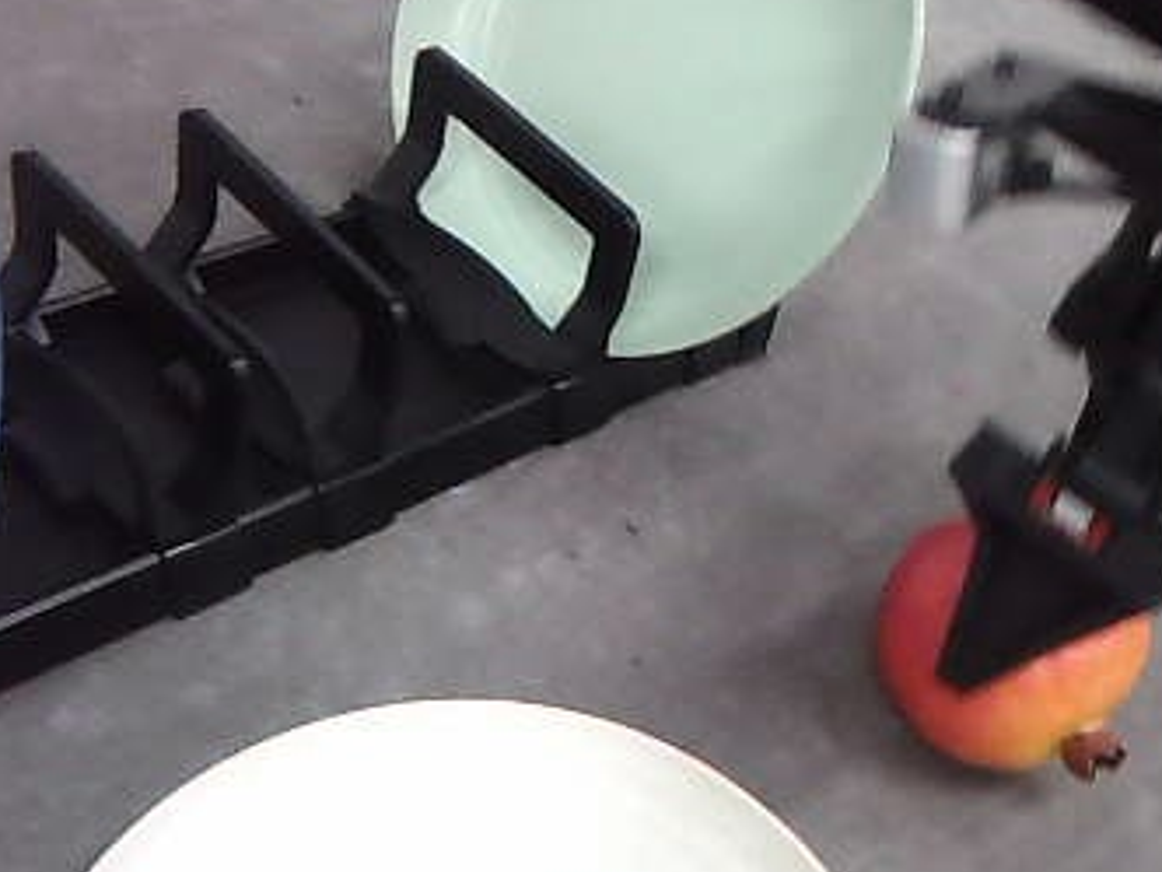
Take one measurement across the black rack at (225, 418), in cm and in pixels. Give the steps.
Real size ≈ 13.6 cm
Edge pixels: (15, 156), (218, 602)
Size in the image = √((218 − 15)² + (602 − 156)²) = 490 px
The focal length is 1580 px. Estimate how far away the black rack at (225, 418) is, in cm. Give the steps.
Depth = focal length × real size ÷ size in the image = 1580 × 13.6 ÷ 490 = 43.9 cm
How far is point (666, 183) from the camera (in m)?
0.553
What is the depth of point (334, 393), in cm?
50.2
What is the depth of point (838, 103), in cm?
51.7
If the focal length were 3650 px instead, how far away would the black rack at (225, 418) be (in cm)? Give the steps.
Depth = focal length × real size ÷ size in the image = 3650 × 13.6 ÷ 490 = 101.3 cm
